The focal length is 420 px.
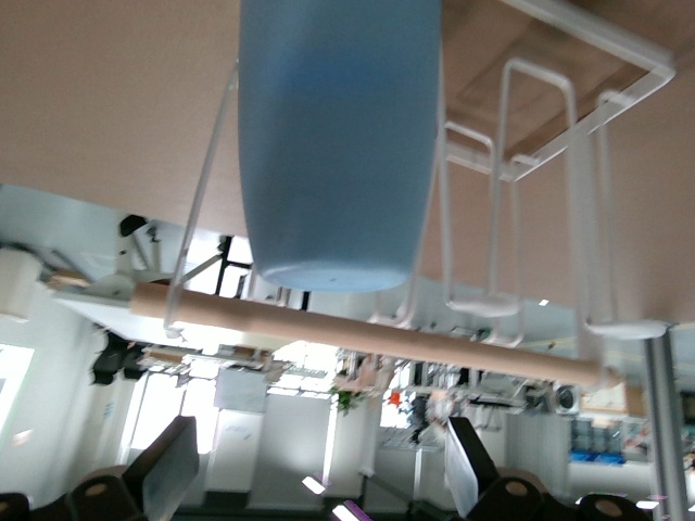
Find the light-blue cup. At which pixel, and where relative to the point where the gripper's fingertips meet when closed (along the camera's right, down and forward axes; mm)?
[336, 142], offset (6, -101, -32)

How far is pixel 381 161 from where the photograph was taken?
0.134 meters

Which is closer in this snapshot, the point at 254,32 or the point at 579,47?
the point at 254,32

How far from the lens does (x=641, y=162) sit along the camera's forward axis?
32.3cm

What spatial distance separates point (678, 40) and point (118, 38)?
1.046 feet

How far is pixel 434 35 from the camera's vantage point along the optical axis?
15.4 centimetres

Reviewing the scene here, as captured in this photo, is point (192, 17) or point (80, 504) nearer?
point (80, 504)

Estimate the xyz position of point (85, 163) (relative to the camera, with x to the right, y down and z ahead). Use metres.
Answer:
(-0.268, -0.103, 0.421)

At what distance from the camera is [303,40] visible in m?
0.136

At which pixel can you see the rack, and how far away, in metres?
(512, 166), 0.335 metres

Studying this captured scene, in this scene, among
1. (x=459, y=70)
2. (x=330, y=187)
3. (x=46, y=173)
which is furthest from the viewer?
(x=46, y=173)

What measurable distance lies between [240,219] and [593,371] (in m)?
0.415

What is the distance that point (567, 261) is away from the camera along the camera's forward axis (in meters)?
0.541

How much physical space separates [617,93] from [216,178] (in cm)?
34.3

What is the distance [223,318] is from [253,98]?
86 mm

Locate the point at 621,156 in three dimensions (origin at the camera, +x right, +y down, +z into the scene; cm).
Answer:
(20.7, -8.3, 31.9)

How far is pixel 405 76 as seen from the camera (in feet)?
0.458

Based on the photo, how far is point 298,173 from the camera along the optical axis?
0.439ft

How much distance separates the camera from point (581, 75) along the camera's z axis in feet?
0.813
